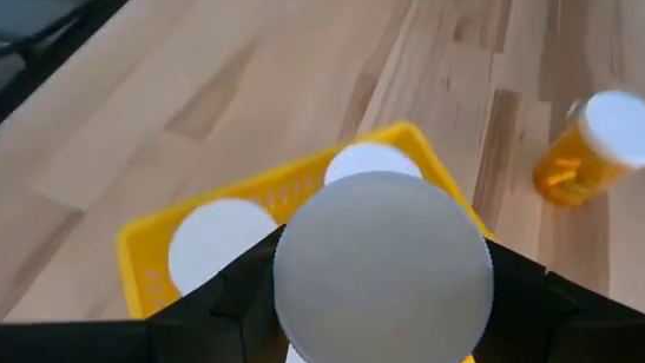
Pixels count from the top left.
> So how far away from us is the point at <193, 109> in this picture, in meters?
Approximately 0.276 meters
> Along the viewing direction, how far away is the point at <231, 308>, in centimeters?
Approximately 6.3 centimeters
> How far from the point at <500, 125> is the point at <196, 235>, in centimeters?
Approximately 22.4 centimeters
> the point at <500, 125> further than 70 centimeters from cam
No
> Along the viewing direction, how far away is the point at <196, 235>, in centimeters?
Approximately 15.9 centimeters
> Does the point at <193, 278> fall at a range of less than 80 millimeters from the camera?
No
